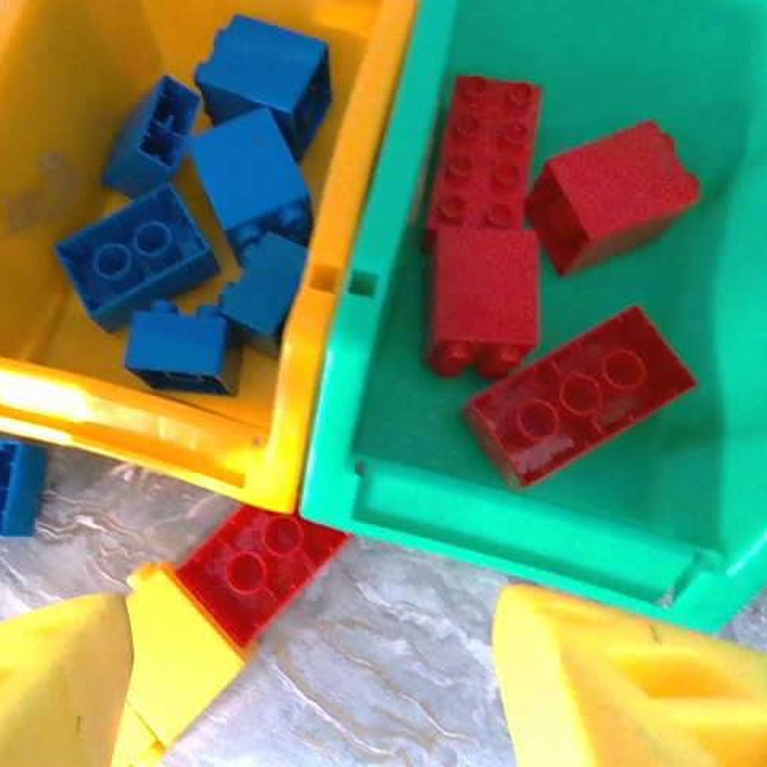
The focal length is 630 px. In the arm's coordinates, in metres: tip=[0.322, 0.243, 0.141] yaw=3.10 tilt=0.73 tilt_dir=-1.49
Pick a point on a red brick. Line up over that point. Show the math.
Red brick: at (262, 568)
Spot straight below the gripper: (351, 589)
Offset right in the image: about -0.026 m
Offset up in the image: about 0.007 m
Image right, in the arm's axes = (cos(yaw), sin(yaw)) = (cos(3.10), sin(3.10)) = (-0.999, 0.042)
Image up, in the arm's axes = (-sin(yaw), cos(yaw)) = (-0.042, -0.999)
Move = offset right * image right + offset up * image up = -0.026 * (-0.999, 0.042) + 0.007 * (-0.042, -0.999) = (0.026, -0.008) m
Target = tip + move = (0.322, 0.243) + (0.026, -0.008) = (0.348, 0.235) m
Distance to move = sqrt(0.026^2 + (-0.008)^2) = 0.027 m
Lined up before the move (within 0.02 m)? 0.027 >= 0.02, so no
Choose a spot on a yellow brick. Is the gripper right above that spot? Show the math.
Yellow brick: at (176, 647)
Spot straight below the gripper: (351, 589)
Offset right in the image: about -0.049 m
Offset up in the image: about -0.015 m
Image right, in the arm's axes = (cos(yaw), sin(yaw)) = (cos(3.10), sin(3.10)) = (-0.999, 0.042)
Image up, in the arm's axes = (-sin(yaw), cos(yaw)) = (-0.042, -0.999)
Move = offset right * image right + offset up * image up = -0.049 * (-0.999, 0.042) + (-0.015) * (-0.042, -0.999) = (0.050, 0.013) m
Target = tip + move = (0.322, 0.243) + (0.050, 0.013) = (0.372, 0.256) m
Distance to move = sqrt(0.050^2 + 0.013^2) = 0.052 m
Lined up (within 0.02 m)? 0.052 >= 0.02, so no
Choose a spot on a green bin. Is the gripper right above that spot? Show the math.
Green bin: at (510, 510)
Spot straight below the gripper: (351, 589)
Offset right in the image: about 0.046 m
Offset up in the image: about 0.021 m
Image right, in the arm's axes = (cos(yaw), sin(yaw)) = (cos(3.10), sin(3.10)) = (-0.999, 0.042)
Image up, in the arm's axes = (-sin(yaw), cos(yaw)) = (-0.042, -0.999)
Move = offset right * image right + offset up * image up = 0.046 * (-0.999, 0.042) + 0.021 * (-0.042, -0.999) = (-0.047, -0.019) m
Target = tip + move = (0.322, 0.243) + (-0.047, -0.019) = (0.275, 0.224) m
Distance to move = sqrt((-0.047)^2 + (-0.019)^2) = 0.051 m
Lined up (within 0.02 m)? 0.051 >= 0.02, so no
